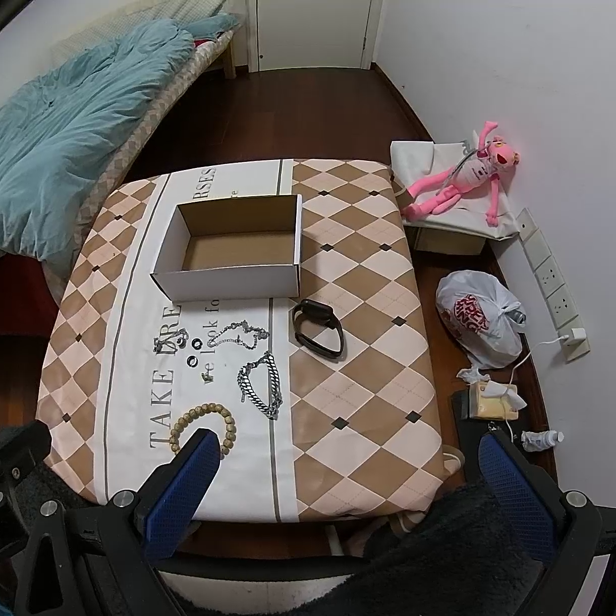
1. To set a block down between the black watch and the pink plush toy in the image, which side of the pink plush toy should it go on, right or left?
a. left
b. right
a
2. If a scanner swept across the photo starting from its left edge, which would it reach first, the pink plush toy or the black watch?
a. the black watch
b. the pink plush toy
a
3. In a y-up frame laid over the photo, is the y component of the offset vector from the black watch toward the pink plush toy positive or negative?
a. negative
b. positive
b
4. Of the statements the black watch is nearer or the pink plush toy is nearer, regarding closeness to the lens, which one holds?
a. the pink plush toy is nearer
b. the black watch is nearer
b
